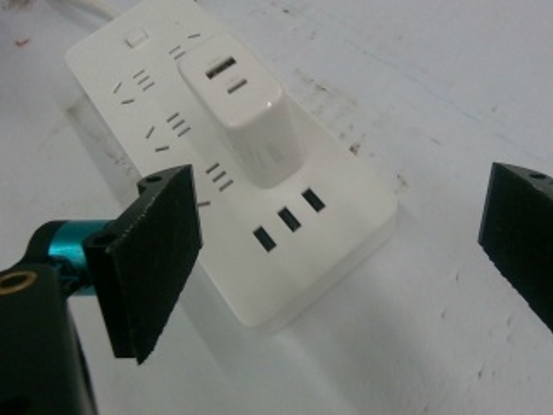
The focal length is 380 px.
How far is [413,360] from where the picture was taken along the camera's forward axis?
6.40 inches

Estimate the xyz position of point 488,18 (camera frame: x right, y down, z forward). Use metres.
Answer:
(0.134, -0.120, 0.226)

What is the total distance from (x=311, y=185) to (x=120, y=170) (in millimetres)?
131

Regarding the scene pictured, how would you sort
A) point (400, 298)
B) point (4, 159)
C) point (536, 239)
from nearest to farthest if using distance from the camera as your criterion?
point (536, 239), point (400, 298), point (4, 159)

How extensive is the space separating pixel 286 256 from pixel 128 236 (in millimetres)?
93

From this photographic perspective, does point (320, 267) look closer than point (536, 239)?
No

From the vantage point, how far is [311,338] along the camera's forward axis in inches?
6.94

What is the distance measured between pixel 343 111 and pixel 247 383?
6.11 inches

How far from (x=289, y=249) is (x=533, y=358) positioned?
4.55 inches

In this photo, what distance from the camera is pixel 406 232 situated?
0.607ft

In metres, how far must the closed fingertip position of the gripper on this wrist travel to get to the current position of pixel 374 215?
0.06

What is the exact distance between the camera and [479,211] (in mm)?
181

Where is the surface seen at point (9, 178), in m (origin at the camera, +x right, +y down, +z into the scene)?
(-0.170, -0.018, 0.256)

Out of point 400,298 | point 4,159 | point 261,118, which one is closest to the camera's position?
point 261,118

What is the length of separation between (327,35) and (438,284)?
17.4cm

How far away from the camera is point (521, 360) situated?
153 mm

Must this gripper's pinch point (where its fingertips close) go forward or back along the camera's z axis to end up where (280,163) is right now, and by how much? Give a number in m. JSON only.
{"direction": "forward", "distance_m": 0.054}

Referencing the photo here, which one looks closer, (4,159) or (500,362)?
(500,362)

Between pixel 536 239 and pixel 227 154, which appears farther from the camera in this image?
pixel 227 154

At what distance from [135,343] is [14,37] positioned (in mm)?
337

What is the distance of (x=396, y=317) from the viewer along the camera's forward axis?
0.17m

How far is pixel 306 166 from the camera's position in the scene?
17.8 cm

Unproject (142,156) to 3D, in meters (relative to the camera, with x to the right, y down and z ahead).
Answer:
(-0.069, -0.027, 0.202)

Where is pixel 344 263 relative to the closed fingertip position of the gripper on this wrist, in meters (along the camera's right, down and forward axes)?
(0.011, 0.019, 0.054)

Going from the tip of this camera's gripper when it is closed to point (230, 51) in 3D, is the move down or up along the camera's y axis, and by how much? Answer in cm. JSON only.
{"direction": "up", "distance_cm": 6.7}

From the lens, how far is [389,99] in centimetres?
21.8

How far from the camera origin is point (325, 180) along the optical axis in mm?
173
